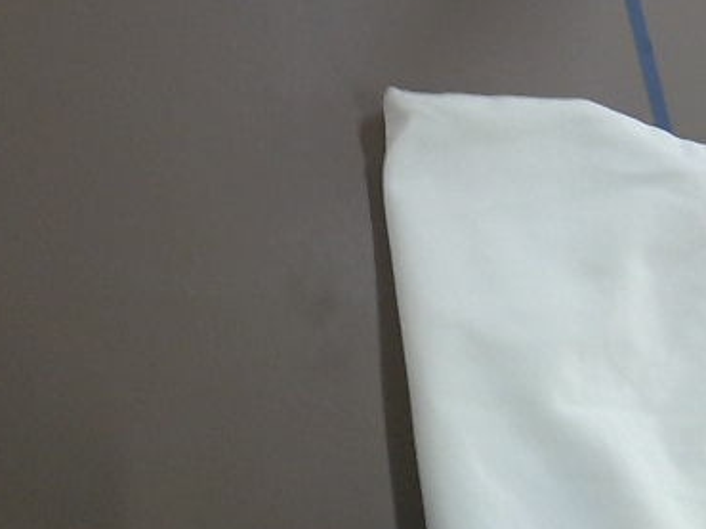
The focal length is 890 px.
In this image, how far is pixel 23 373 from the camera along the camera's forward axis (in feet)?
0.811

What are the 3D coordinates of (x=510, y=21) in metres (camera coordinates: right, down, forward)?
(0.069, -0.107, 0.393)

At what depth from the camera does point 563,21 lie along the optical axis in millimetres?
409

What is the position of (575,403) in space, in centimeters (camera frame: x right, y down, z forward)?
(8.0, 5.0, 32.0)

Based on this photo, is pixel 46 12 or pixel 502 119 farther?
pixel 502 119

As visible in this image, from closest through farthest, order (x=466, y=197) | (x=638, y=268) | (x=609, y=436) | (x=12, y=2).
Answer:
(x=12, y=2), (x=609, y=436), (x=466, y=197), (x=638, y=268)

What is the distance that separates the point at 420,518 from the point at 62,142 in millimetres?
164

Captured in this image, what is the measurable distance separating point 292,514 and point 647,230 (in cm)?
20.2

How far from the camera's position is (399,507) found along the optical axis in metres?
0.277

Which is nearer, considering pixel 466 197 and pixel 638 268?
pixel 466 197

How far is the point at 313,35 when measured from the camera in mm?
344

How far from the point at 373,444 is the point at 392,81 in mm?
146

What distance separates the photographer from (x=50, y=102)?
0.286 metres

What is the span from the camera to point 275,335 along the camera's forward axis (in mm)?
284

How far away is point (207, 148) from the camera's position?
11.92 inches

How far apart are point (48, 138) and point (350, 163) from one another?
105mm

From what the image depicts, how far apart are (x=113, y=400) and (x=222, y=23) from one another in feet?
0.487

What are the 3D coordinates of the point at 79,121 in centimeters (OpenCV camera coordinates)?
(-8.8, -4.6, 28.7)

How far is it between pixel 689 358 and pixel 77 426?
237 millimetres

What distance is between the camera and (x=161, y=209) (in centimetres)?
28.6

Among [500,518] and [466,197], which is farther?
[466,197]

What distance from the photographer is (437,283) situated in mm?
318

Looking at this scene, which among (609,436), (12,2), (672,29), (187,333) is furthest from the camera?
(672,29)
